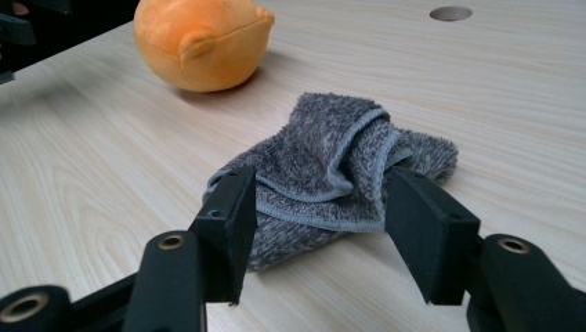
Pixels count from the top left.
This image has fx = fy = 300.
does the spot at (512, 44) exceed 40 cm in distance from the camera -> No
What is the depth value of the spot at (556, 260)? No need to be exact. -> Around 16 cm
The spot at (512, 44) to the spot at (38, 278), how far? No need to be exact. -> Around 46 cm
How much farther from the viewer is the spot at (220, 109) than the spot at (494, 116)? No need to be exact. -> Around 8 cm
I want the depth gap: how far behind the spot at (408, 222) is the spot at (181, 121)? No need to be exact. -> Around 23 cm
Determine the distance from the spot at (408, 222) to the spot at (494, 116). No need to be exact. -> Around 21 cm
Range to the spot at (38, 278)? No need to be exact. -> Around 21 cm
